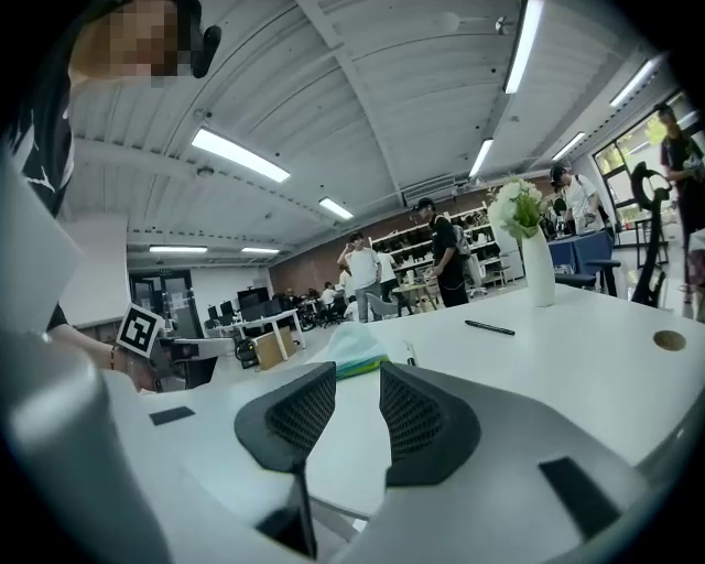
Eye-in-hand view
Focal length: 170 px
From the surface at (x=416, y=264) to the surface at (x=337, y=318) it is 2.49 meters.
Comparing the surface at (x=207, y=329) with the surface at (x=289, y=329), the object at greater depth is the surface at (x=207, y=329).
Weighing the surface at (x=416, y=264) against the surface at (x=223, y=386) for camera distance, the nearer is the surface at (x=223, y=386).
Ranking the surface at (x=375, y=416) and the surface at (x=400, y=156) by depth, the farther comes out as the surface at (x=400, y=156).
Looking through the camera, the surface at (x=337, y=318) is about 4.46 meters away.
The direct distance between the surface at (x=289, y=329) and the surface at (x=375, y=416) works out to 2.92 meters.
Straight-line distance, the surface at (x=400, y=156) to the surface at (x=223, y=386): 4.67 meters.
